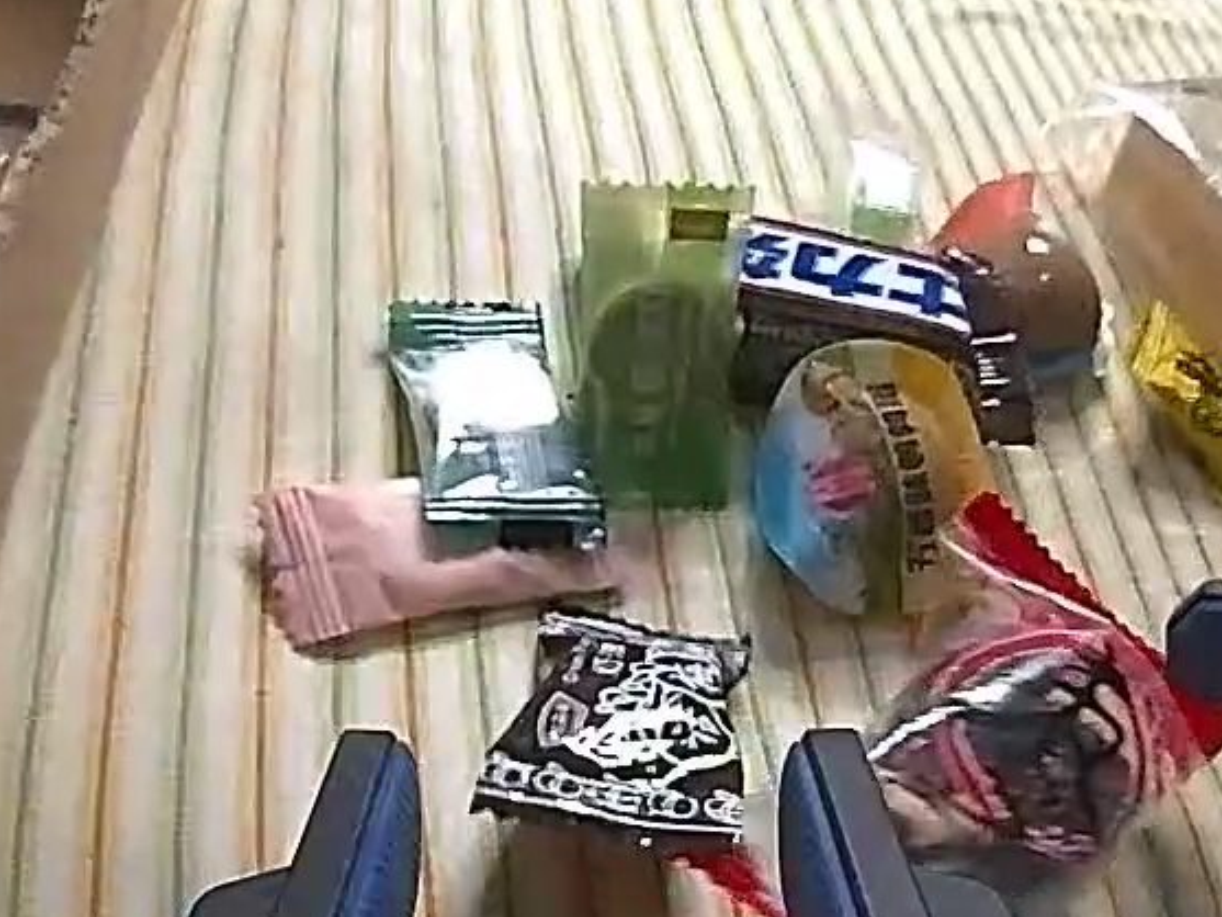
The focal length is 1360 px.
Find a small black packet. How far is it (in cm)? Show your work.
Location: (617, 722)
Edges: (518, 712), (738, 752)
Apparent span = √((738 − 518)² + (752 − 712)²) = 224 px
True span ≈ 2.5 cm
Distance from the camera = focal length × true span / apparent span = 1360 × 2.5 / 224 = 15.2 cm
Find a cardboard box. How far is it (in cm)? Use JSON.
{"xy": [102, 20], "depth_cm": 13.8}
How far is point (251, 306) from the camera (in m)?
0.197
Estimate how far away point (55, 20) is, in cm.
22.1
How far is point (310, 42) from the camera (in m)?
0.239
